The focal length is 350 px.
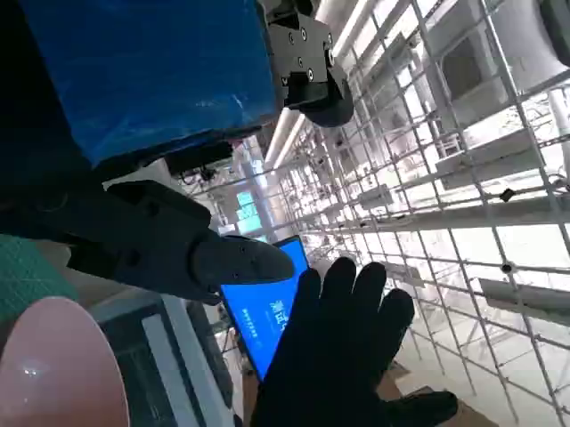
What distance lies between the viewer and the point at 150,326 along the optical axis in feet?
3.323

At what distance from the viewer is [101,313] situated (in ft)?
3.331

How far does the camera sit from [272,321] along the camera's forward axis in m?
1.195

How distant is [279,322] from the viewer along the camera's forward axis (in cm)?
120.0

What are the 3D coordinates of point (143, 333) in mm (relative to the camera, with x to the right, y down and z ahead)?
(-415, 349, 1030)

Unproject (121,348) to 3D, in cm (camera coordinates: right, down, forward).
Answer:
(-47.9, 39.2, 102.3)

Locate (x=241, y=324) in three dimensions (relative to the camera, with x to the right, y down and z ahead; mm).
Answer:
(-141, 365, 1170)

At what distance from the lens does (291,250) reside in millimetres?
1083

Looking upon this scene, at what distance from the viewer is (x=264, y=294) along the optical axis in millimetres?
1185

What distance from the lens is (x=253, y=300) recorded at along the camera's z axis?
3.861 feet

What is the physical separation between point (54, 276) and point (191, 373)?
639mm

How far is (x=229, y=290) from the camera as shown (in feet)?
3.795

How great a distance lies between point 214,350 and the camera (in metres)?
1.186
